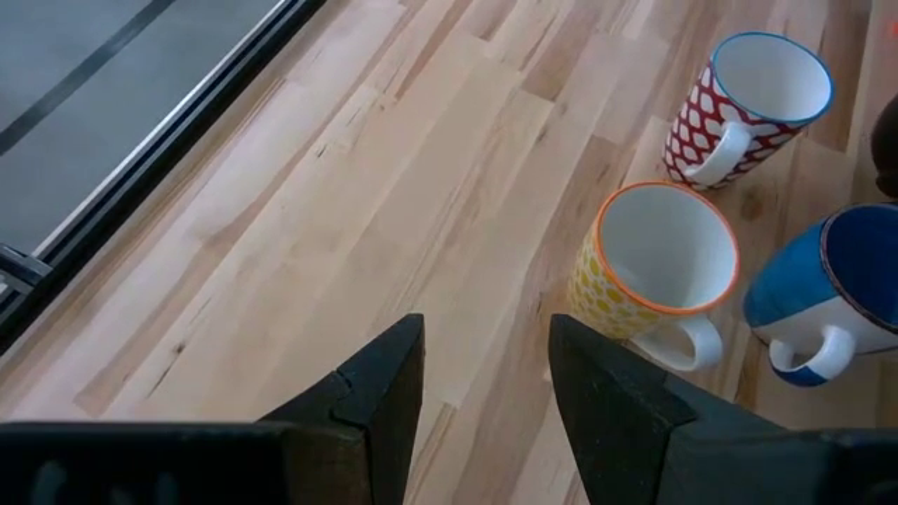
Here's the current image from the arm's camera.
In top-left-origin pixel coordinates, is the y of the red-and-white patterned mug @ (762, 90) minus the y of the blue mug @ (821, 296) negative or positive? negative
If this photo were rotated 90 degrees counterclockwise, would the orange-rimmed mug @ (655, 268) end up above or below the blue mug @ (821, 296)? below
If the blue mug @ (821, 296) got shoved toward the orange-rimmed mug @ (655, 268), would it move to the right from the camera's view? no
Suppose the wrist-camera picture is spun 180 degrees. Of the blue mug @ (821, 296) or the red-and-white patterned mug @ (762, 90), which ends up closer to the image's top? the blue mug
